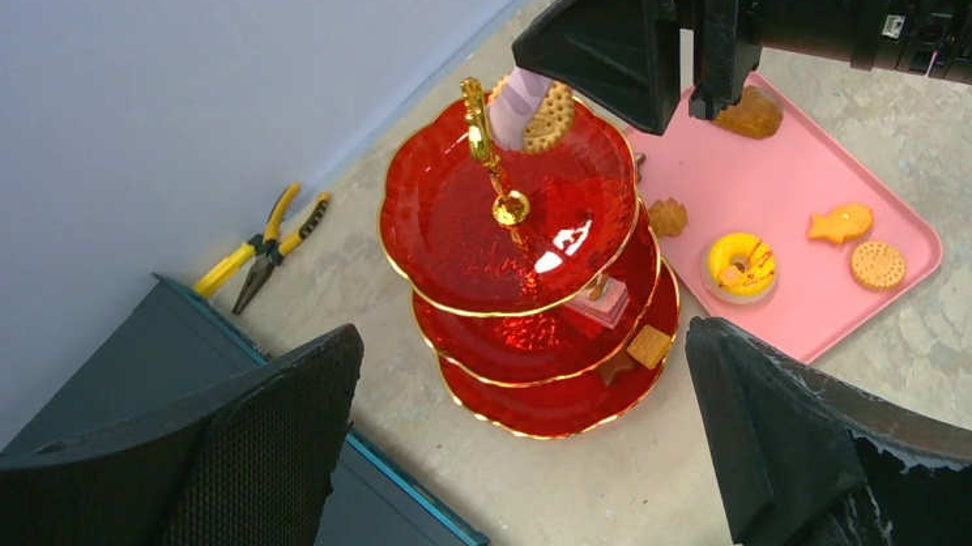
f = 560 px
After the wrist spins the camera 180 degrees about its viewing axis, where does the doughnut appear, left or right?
left
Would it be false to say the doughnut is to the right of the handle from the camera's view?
no
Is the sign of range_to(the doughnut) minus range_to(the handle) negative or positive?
positive
